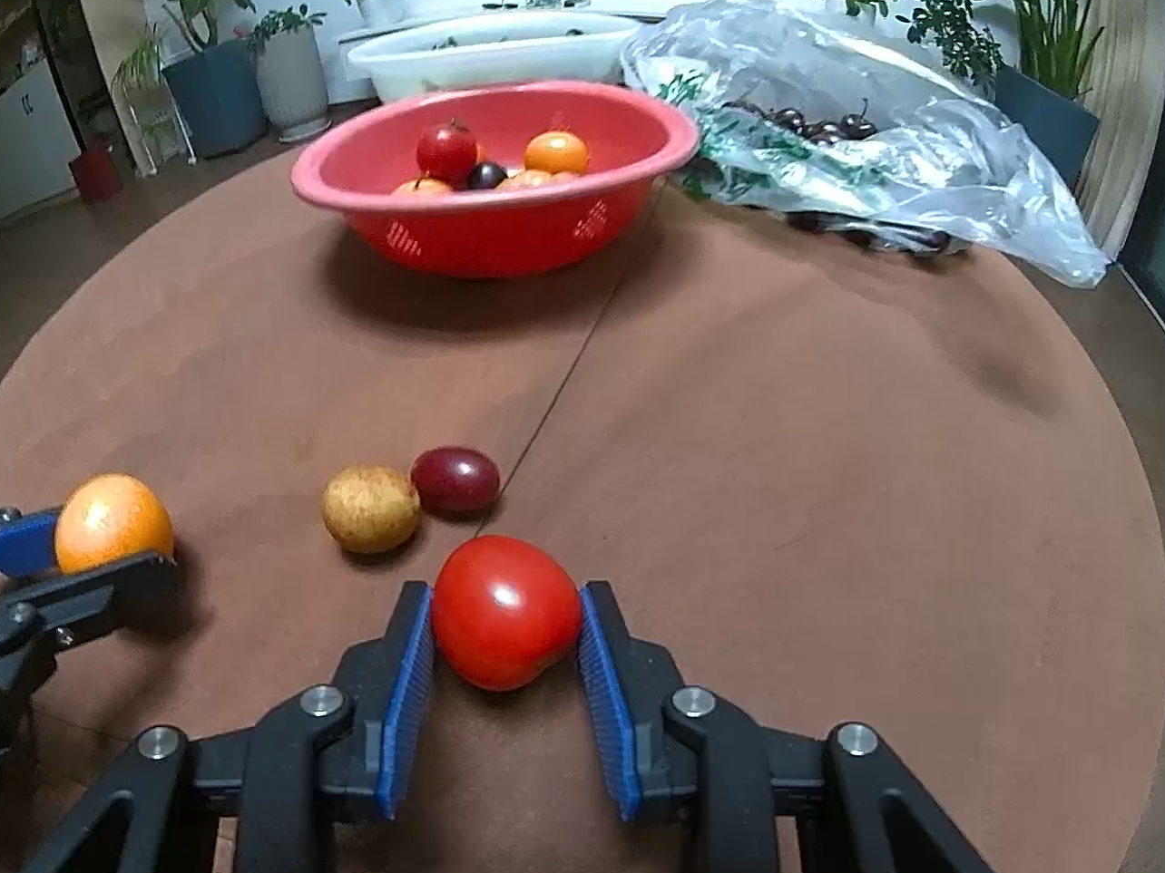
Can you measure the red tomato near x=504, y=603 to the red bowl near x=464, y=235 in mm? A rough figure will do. 149 mm.
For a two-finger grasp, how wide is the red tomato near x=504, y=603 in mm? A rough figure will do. 30 mm.
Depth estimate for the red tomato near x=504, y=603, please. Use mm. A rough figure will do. 103 mm.
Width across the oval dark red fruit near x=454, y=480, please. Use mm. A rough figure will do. 26 mm.
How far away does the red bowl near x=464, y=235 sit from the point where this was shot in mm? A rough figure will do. 200 mm.
